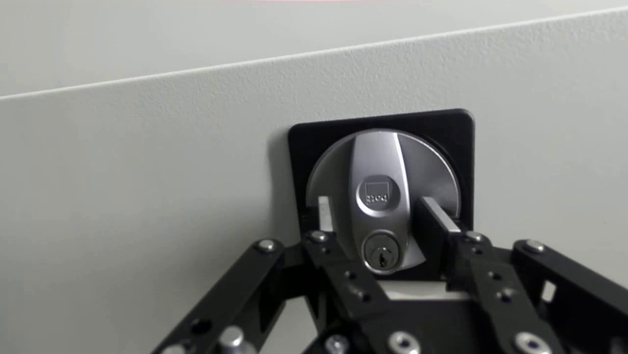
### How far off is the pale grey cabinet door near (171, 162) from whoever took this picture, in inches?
7.9 inches

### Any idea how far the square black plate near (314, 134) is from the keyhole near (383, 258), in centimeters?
7.5 centimeters

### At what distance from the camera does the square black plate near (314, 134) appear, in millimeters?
186 millimeters

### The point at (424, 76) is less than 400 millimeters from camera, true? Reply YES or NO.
YES

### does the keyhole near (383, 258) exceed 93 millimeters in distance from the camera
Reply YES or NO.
YES

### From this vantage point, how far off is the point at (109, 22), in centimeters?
23.9 centimeters

